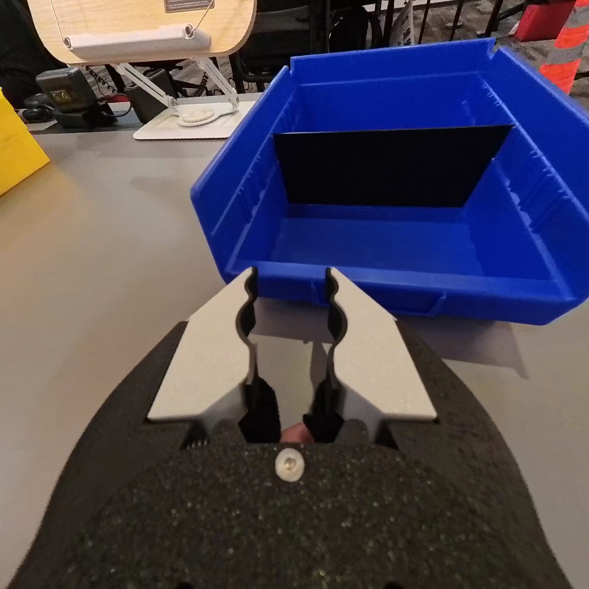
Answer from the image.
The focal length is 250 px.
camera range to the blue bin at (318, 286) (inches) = 6.3
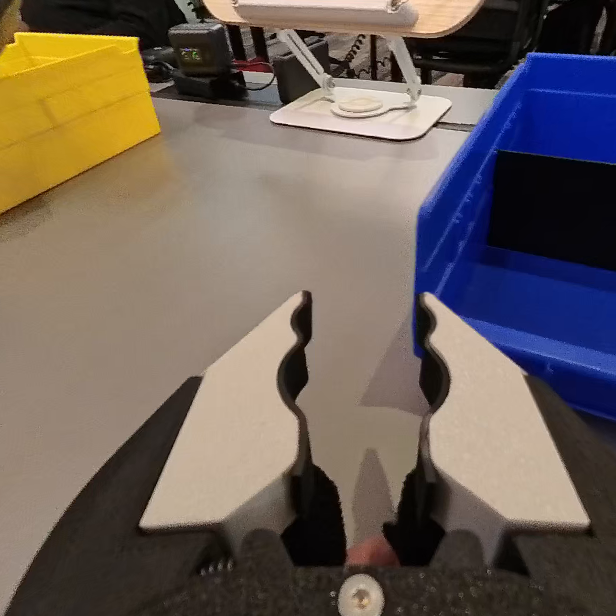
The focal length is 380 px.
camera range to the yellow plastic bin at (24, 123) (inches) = 17.3
